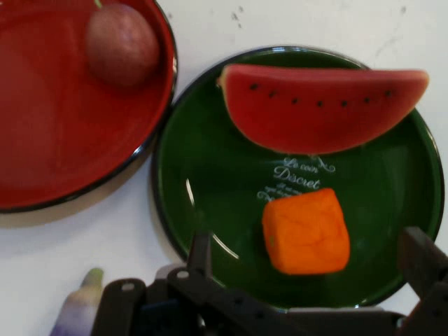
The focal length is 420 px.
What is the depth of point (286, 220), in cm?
28.5
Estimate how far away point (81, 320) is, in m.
0.287
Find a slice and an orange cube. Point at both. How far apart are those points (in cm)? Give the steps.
Slice: at (290, 110), depth ≈ 31.7 cm
Orange cube: at (306, 241), depth ≈ 28.0 cm
Gap in the image plane ≈ 9.2 cm
Depth gap = 31.7 - 28.0 = 3.7 cm
Straight-line distance = √(gap in the image plane² + depth gap²) = √(9.2² + 3.7²) = 9.9 cm
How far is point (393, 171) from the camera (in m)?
0.354
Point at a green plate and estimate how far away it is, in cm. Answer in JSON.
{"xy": [215, 181], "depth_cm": 34.9}
